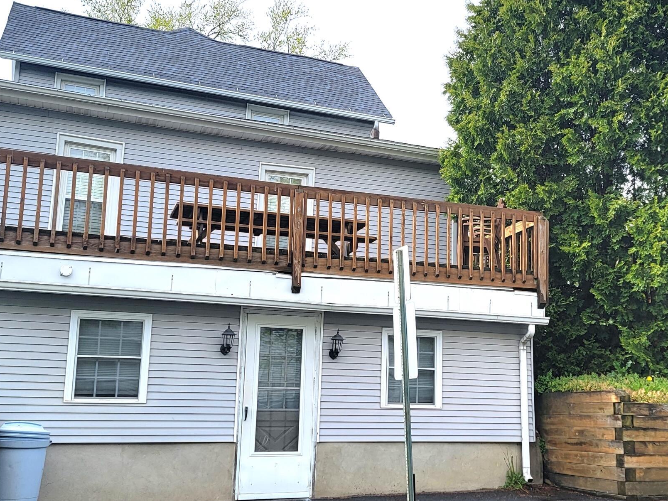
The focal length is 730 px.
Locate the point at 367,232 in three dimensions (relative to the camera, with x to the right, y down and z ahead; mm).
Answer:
(476, -242, 9951)

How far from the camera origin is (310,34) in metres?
27.8

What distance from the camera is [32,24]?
51.4 feet

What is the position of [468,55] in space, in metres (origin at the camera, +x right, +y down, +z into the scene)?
(2.65, -3.82, 14.00)

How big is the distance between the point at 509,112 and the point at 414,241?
3351 millimetres

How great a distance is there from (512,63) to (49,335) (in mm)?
8831

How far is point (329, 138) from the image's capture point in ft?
41.5

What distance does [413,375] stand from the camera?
6.91 meters

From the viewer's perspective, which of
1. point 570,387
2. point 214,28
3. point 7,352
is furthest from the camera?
point 214,28

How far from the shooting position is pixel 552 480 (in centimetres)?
1071

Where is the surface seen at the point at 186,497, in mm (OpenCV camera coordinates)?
(-1814, 3100, 9403)

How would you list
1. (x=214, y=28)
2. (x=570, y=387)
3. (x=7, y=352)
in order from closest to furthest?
(x=7, y=352) → (x=570, y=387) → (x=214, y=28)

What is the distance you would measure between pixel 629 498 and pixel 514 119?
21.8 ft

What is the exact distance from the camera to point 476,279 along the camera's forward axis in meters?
10.6

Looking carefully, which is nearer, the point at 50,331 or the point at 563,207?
the point at 50,331

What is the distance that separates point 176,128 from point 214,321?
3.98 m

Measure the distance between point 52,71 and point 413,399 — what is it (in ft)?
31.3

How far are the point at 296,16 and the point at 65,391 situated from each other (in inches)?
854

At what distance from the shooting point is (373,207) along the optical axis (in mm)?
12736

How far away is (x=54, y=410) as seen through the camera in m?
9.22

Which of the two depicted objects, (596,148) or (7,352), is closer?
(7,352)

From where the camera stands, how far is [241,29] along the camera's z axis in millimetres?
27647
